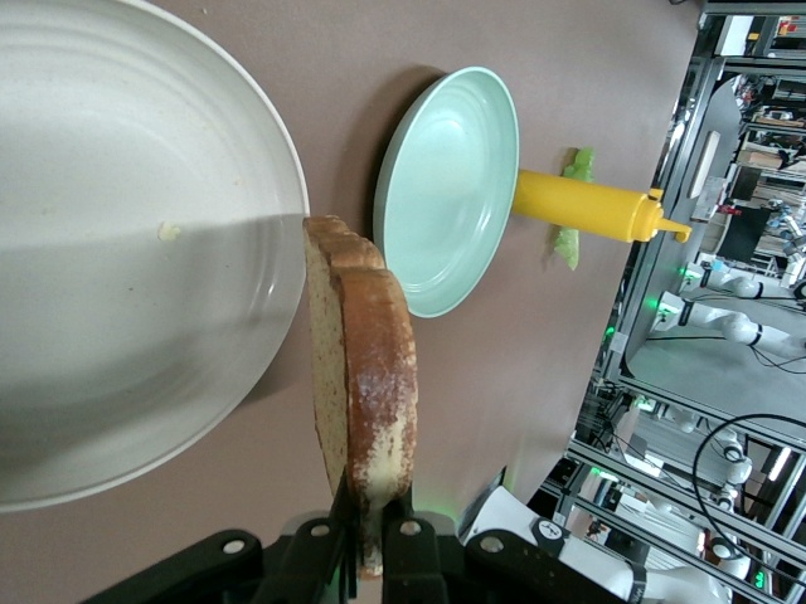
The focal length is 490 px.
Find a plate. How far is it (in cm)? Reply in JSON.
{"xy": [448, 170], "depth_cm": 40.6}
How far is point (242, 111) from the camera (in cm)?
22.2
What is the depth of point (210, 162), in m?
0.227
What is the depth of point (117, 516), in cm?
25.7
